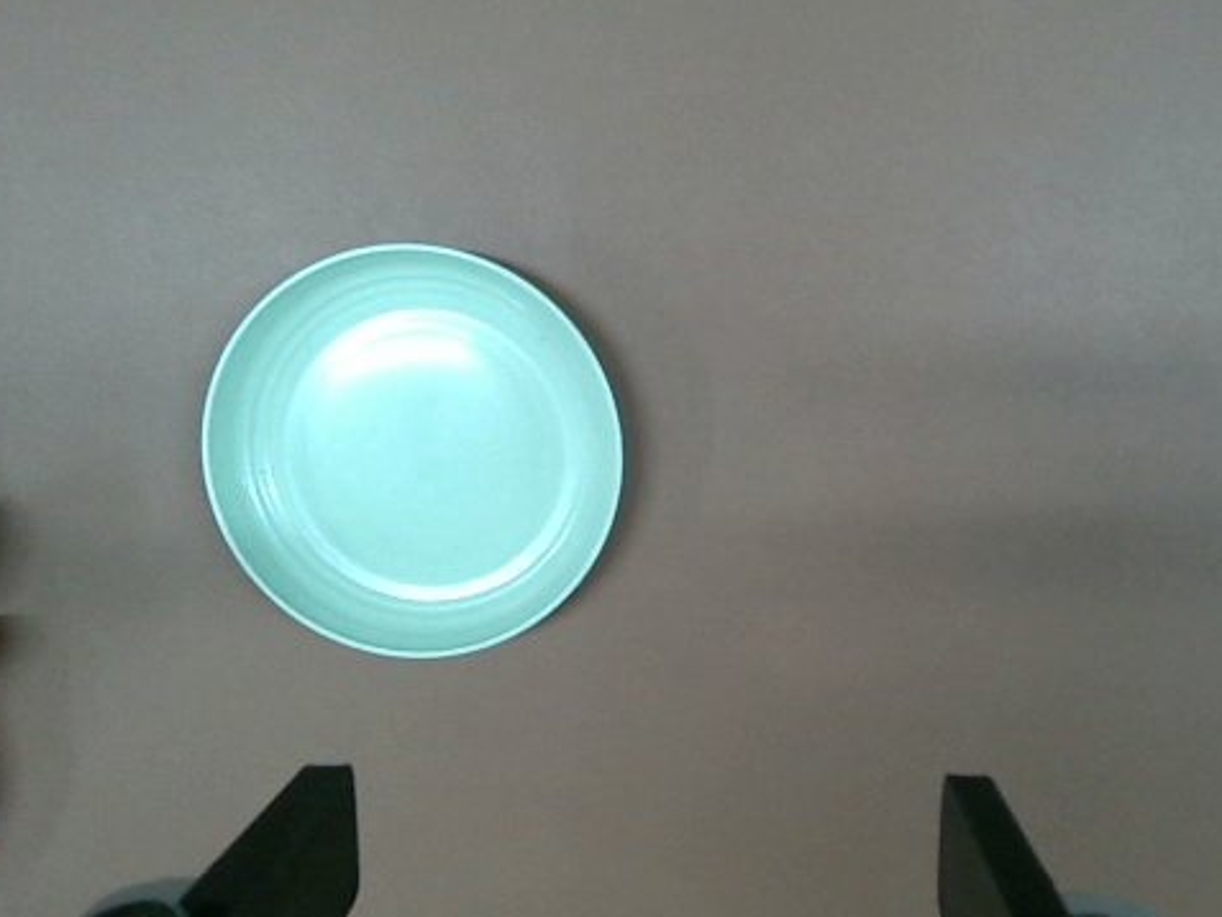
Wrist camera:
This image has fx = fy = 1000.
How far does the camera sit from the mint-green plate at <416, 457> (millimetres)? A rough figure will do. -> 491 millimetres
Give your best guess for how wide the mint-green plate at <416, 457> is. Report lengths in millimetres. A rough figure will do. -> 199 millimetres
